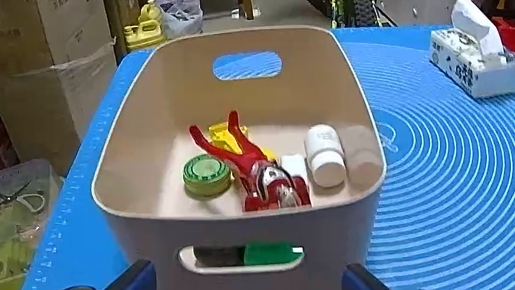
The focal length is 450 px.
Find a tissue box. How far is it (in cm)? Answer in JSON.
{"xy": [453, 50], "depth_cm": 58.1}
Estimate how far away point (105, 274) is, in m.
0.386
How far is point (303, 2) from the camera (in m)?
2.354
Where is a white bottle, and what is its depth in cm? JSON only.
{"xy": [321, 145], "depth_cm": 44.0}
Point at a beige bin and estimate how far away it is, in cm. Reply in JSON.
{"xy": [156, 223], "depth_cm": 26.8}
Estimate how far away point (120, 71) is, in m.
0.744
